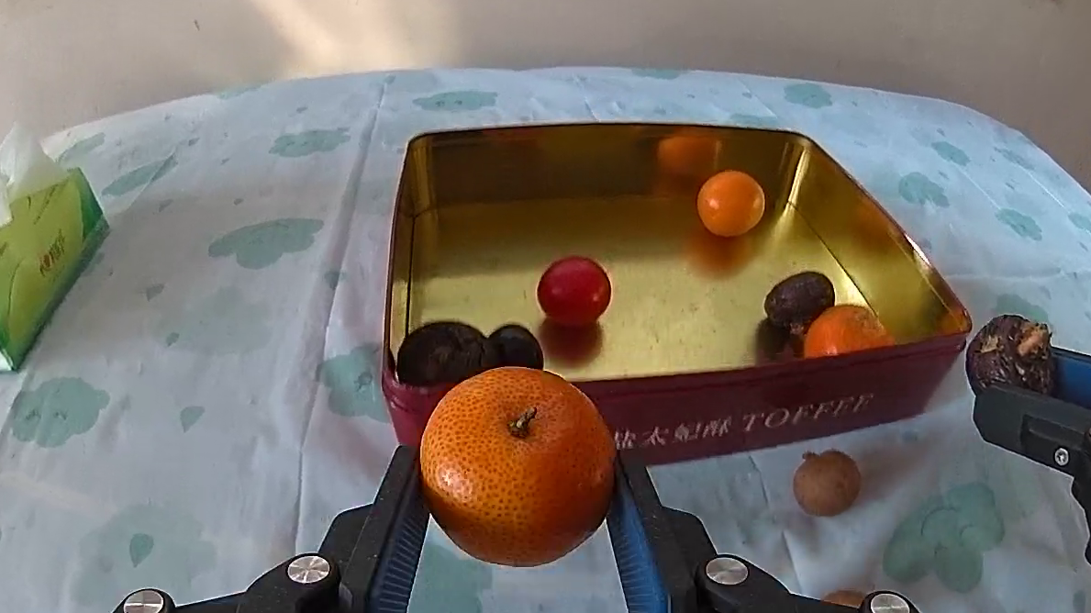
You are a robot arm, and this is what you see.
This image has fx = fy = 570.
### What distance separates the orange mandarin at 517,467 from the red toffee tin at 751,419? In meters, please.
approx. 0.120 m

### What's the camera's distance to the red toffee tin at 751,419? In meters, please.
approx. 0.184 m

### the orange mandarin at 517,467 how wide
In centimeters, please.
approx. 3.8 cm

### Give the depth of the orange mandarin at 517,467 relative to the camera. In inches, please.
approx. 3.9 in

